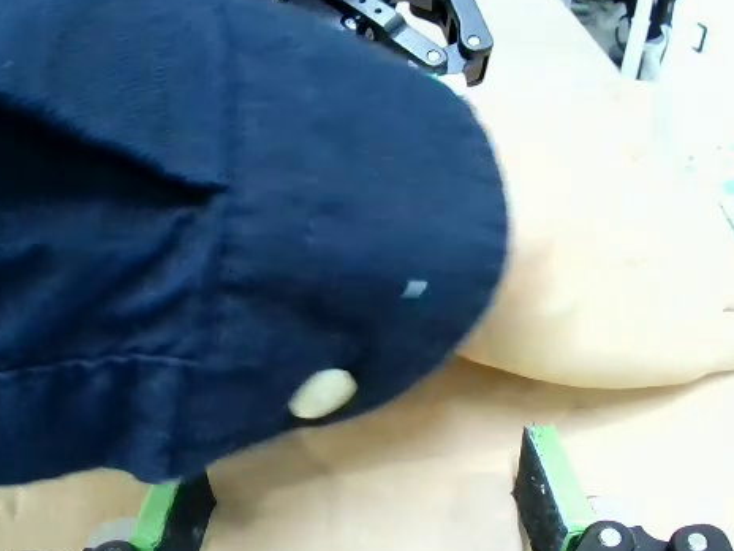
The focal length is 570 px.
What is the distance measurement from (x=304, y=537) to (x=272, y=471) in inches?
1.41

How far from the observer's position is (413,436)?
267mm

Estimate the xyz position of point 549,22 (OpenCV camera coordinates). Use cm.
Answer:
(19.9, -26.7, 55.2)

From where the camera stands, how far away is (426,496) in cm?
24.7

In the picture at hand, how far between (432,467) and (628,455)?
3.98 inches

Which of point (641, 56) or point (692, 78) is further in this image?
point (641, 56)

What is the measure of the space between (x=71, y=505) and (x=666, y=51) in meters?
0.688

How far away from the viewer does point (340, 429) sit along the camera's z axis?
0.270 meters

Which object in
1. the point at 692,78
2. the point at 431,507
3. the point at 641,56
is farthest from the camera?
the point at 641,56

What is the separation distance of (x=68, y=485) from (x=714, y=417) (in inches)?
13.47

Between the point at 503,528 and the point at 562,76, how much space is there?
1.301 feet

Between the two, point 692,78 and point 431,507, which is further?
point 692,78

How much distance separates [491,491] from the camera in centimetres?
24.8

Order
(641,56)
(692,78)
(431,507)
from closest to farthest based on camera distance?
(431,507) < (692,78) < (641,56)

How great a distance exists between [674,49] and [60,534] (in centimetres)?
68.6

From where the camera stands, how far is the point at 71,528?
9.15 inches

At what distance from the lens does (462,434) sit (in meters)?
0.267

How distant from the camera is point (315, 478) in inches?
9.97

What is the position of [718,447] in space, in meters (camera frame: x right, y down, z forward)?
(0.190, 0.090, 0.258)

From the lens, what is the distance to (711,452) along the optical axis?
0.842ft

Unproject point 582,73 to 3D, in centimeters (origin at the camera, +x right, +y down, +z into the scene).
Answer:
(20.3, -18.5, 48.6)

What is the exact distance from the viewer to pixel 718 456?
0.255m
